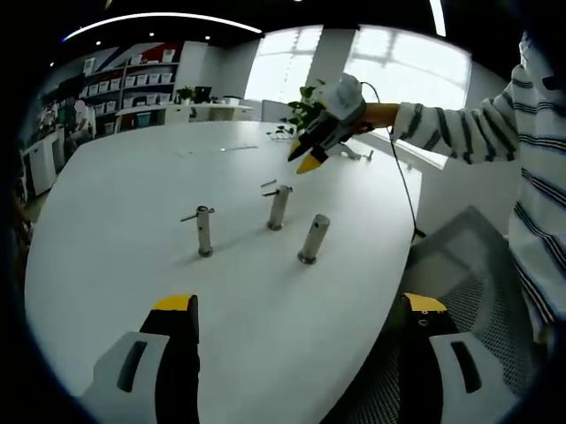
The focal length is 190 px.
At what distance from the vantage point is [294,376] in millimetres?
118

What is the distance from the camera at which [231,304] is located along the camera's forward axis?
165mm

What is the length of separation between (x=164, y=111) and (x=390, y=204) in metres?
3.212

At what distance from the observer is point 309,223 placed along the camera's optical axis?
0.316 meters

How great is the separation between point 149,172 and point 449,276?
0.629 m

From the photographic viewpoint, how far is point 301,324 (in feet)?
0.544

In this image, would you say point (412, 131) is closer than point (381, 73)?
Yes

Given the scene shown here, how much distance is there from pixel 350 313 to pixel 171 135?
0.826 metres

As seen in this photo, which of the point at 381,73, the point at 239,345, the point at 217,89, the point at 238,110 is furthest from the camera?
the point at 217,89

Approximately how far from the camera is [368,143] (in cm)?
227.5

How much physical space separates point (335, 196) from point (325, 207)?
7.5 cm

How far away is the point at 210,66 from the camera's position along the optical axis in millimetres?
3614

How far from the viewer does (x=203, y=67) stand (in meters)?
3.477

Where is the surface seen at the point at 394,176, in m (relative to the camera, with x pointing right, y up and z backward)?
(0.530, 0.211, -0.883)

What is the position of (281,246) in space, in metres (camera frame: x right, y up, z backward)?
(-0.019, -0.043, -0.255)

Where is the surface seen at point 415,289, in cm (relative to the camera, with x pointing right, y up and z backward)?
(21.6, -13.3, -26.9)

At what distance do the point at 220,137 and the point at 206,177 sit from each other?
39.5cm

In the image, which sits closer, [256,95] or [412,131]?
[412,131]

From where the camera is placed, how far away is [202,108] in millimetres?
3534

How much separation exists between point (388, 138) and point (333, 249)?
240.6 cm

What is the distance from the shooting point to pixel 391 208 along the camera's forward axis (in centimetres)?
48.1

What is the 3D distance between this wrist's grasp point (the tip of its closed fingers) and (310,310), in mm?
81

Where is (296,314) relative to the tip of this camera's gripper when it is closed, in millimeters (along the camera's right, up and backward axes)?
(-2, -43, -60)

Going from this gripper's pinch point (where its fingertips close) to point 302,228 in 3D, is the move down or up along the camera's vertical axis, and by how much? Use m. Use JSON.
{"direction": "up", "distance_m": 0.038}

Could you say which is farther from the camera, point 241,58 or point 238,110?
point 241,58

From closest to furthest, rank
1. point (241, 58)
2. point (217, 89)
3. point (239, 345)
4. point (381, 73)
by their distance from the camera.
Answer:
point (239, 345) < point (381, 73) < point (241, 58) < point (217, 89)

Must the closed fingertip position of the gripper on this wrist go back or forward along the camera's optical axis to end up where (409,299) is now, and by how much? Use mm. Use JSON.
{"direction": "back", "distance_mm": 23}
